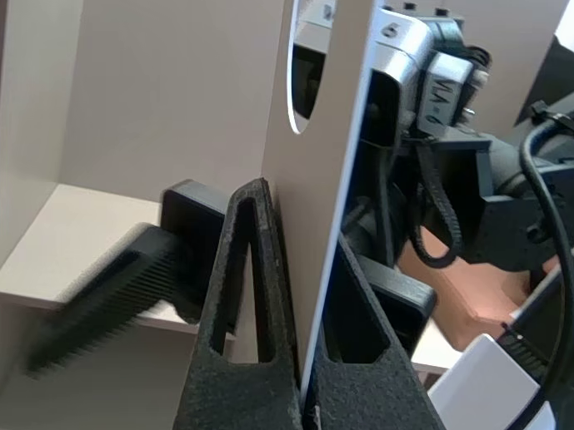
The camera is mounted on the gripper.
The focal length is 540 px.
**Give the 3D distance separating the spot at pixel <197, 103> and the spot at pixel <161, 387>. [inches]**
It's about 26.6 inches.

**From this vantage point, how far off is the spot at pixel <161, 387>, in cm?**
The spot at pixel <161, 387> sits about 121.8 centimetres away.

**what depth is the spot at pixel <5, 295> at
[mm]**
The camera is 839 millimetres from the spot at pixel <5, 295>.

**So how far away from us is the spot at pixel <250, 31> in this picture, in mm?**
Its depth is about 1233 millimetres.

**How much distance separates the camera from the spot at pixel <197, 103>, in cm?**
Somewhere near 127.4 centimetres.

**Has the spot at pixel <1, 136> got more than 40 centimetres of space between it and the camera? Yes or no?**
yes

